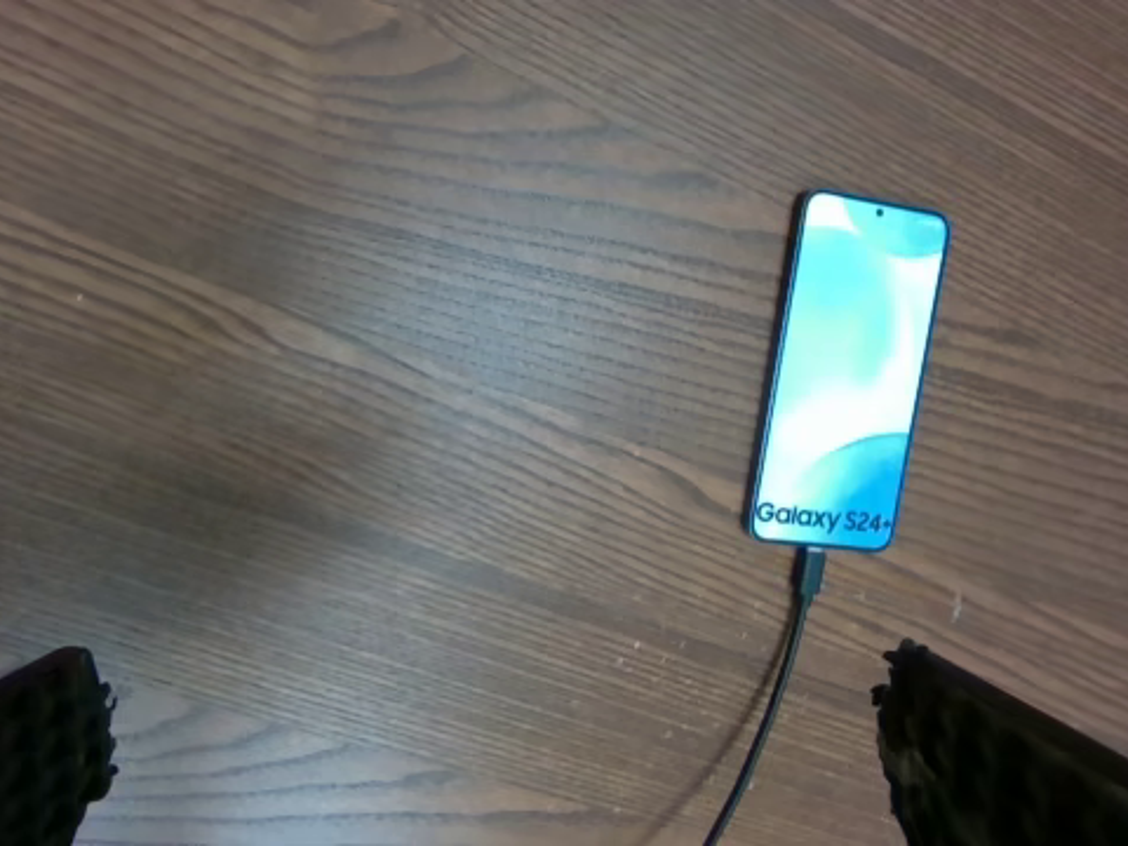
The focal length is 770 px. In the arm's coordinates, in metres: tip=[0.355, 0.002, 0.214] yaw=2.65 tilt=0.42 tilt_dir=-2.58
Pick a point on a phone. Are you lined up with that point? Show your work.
Phone: at (873, 243)
Spot straight below the gripper: (353, 456)
Gap right in the image ≈ 0.227 m
Gap up in the image ≈ 0.092 m
Image right, in the arm's axes = (cos(yaw), sin(yaw)) = (cos(2.65), sin(2.65)) = (-0.882, 0.472)
Image up, in the arm's axes = (-sin(yaw), cos(yaw)) = (-0.472, -0.882)
Move = gap right · image right + gap up · image up = 0.227 · (-0.882, 0.472) + 0.092 · (-0.472, -0.882) = (-0.244, 0.026) m
Target = tip + move = (0.355, 0.002) + (-0.244, 0.026) = (0.111, 0.028) m
Length of the move = √((-0.244)² + 0.026²) = 0.245 m
Lined up (within 0.02 m)? 0.245 ≥ 0.02, so no
